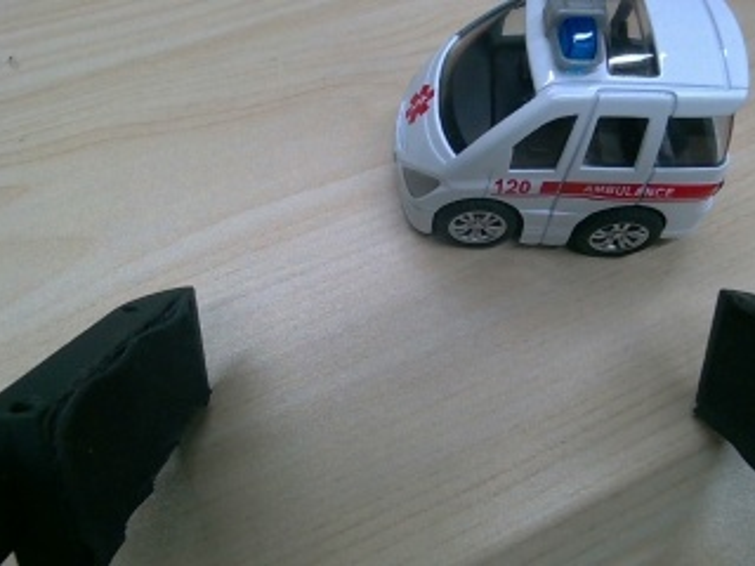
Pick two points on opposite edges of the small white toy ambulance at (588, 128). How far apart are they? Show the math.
Actual span ≈ 5.9 cm
Endpoints: (397, 128), (732, 128)
Apparent span = 732 - 397 = 335 px
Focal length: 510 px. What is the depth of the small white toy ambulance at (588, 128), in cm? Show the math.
Depth = focal length × actual span / apparent span = 510 × 5.9 / 335 = 9.0 cm
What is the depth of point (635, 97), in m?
0.079
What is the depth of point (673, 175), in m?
0.089
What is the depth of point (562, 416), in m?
0.095
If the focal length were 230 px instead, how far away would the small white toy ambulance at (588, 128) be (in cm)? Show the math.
Depth = focal length × actual span / apparent span = 230 × 5.9 / 335 = 4.1 cm
